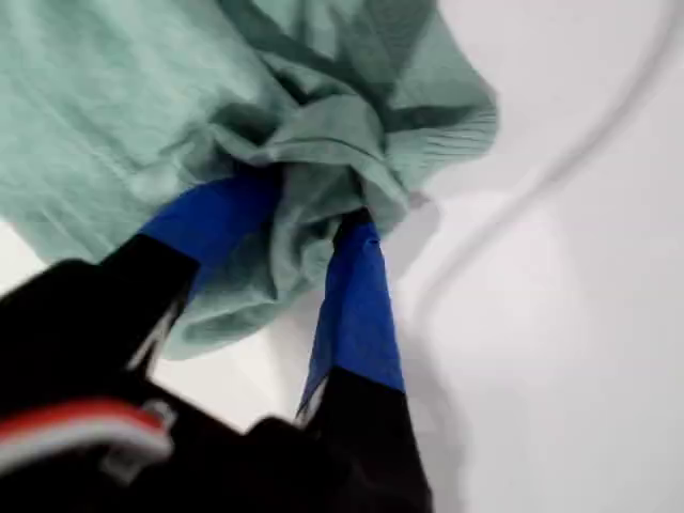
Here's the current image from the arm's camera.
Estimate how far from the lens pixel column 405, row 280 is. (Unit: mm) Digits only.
209
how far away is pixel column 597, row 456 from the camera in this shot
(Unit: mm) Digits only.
229
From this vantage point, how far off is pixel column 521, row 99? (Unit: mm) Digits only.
163
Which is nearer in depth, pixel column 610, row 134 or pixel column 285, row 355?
pixel column 610, row 134
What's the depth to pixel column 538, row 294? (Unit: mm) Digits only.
196
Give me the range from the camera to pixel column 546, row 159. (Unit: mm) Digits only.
170
